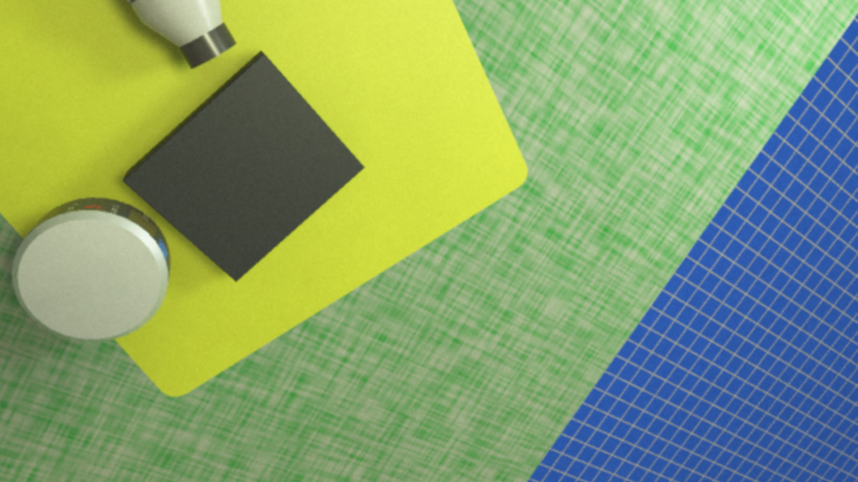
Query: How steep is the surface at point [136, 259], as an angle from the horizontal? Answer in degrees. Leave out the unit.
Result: 0
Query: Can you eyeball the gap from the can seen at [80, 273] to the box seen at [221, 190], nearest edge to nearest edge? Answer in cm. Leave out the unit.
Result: 1.1
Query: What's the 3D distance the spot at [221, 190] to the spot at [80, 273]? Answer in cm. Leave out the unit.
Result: 9.4
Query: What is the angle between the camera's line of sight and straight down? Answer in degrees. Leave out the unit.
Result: 28
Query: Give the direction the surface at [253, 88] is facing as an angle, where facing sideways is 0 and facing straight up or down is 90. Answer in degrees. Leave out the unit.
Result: 90
